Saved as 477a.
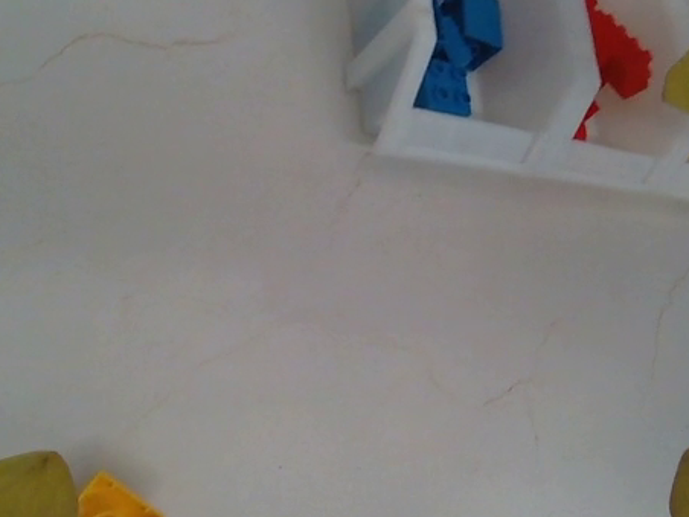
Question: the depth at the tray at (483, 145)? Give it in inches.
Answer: 13.7

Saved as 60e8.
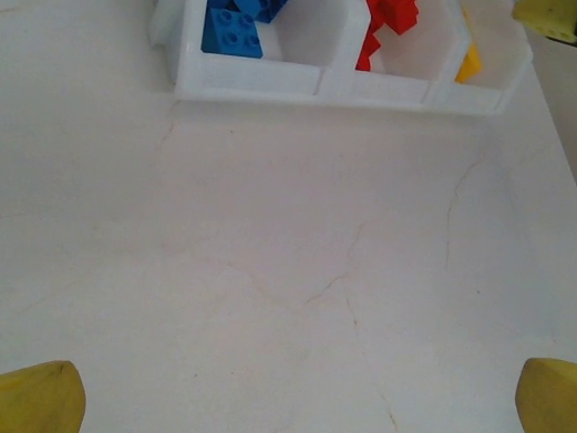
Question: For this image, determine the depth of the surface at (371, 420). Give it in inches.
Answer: 12.0

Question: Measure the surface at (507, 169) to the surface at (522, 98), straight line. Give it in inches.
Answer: 5.4

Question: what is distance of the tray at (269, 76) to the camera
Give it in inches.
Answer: 11.4

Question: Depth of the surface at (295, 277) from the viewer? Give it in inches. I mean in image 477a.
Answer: 12.2

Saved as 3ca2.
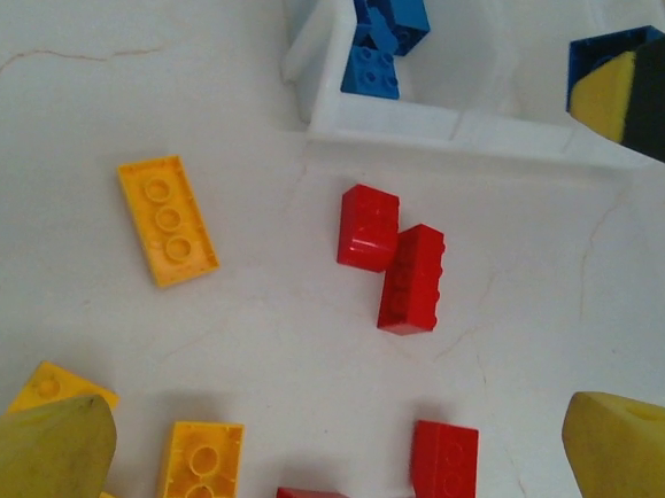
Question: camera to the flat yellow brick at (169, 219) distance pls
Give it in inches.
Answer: 9.0

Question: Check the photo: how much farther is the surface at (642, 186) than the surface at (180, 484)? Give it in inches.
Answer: 11.2

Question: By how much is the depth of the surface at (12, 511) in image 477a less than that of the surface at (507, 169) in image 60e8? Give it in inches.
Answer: 16.3

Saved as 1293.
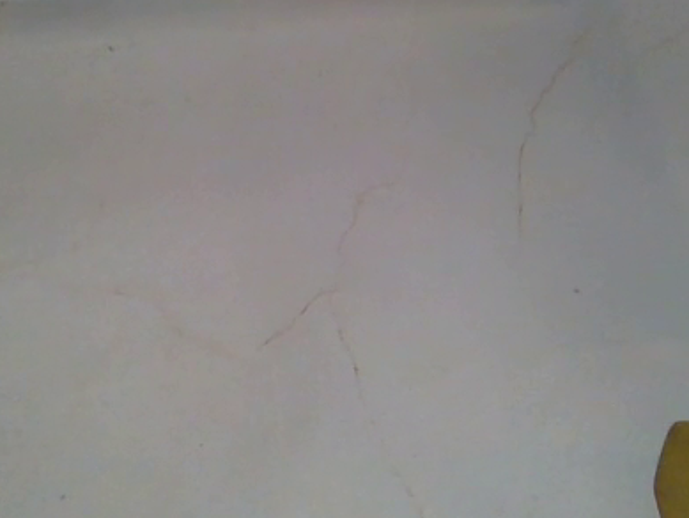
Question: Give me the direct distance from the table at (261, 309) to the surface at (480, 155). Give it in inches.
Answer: 6.2

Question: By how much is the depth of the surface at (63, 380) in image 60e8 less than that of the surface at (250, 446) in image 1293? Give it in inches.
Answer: 7.1

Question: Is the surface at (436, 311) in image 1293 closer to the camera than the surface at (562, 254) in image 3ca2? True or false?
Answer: true

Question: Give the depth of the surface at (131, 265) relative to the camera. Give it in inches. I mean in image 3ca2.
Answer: 8.8

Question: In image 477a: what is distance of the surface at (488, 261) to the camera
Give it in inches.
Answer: 14.9

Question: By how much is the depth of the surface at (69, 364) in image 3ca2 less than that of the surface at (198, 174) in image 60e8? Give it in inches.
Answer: 3.4

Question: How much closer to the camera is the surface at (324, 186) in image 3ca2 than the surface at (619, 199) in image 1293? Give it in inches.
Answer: 5.8

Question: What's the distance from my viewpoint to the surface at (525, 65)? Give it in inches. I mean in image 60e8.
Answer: 17.0

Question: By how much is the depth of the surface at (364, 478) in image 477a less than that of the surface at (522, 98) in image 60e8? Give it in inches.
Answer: 10.5

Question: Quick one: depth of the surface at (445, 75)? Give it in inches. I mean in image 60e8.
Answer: 14.7

